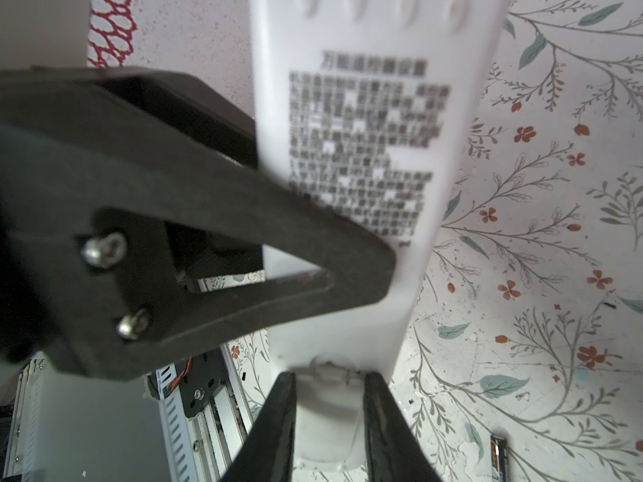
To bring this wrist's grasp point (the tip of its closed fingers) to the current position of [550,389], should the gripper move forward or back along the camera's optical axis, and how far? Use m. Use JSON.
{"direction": "forward", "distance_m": 0.084}

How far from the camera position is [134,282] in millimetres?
64

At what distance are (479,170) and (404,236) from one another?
0.761 ft

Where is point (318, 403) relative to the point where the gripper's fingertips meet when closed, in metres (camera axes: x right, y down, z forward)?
(-0.004, 0.005, 0.001)

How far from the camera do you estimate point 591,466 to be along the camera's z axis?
0.16m

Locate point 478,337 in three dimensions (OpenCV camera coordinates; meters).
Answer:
(0.125, 0.071, 0.210)

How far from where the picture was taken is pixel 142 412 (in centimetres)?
39.6

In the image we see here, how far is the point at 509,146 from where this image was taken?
0.792 feet

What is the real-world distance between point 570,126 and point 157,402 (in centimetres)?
55.6

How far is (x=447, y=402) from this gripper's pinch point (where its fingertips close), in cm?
16.4

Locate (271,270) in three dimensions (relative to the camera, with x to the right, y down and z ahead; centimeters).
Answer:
(-1.4, 0.8, 7.6)

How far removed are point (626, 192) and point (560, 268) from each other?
7.0cm

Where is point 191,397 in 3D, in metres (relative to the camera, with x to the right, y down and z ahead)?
(-0.161, 0.182, 0.346)

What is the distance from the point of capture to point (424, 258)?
7.0cm

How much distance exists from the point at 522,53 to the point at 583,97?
0.08 metres

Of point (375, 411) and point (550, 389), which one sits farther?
point (550, 389)

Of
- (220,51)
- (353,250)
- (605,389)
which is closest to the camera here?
(353,250)

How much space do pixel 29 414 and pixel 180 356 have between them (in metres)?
0.81

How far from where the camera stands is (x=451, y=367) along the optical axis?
21.4 cm

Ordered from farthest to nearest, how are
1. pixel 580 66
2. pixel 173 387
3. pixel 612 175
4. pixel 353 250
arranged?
pixel 173 387 → pixel 580 66 → pixel 612 175 → pixel 353 250

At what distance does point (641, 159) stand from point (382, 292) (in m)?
0.26

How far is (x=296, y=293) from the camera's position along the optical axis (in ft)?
0.23

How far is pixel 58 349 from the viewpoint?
0.227 ft

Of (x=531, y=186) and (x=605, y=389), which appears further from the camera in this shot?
(x=531, y=186)

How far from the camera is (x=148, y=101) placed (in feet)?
0.25

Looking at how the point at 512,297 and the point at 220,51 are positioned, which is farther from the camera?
the point at 220,51

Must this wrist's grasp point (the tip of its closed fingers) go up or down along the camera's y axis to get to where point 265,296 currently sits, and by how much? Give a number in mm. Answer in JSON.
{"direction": "up", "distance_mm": 34}
